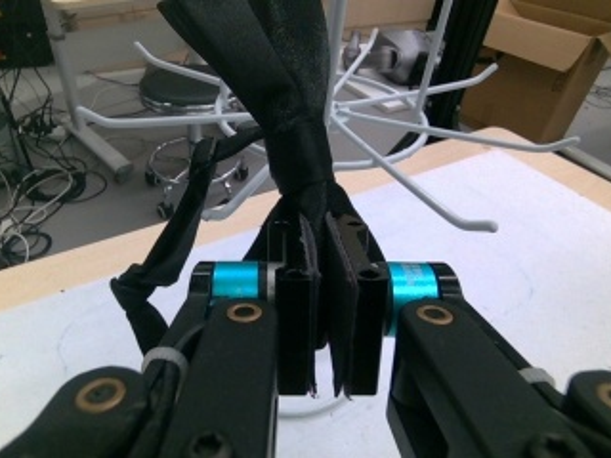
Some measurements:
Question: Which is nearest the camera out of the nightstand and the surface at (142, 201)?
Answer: nightstand not found

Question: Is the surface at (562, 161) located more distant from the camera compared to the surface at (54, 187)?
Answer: no

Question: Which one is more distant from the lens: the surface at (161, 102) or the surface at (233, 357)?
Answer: the surface at (161, 102)

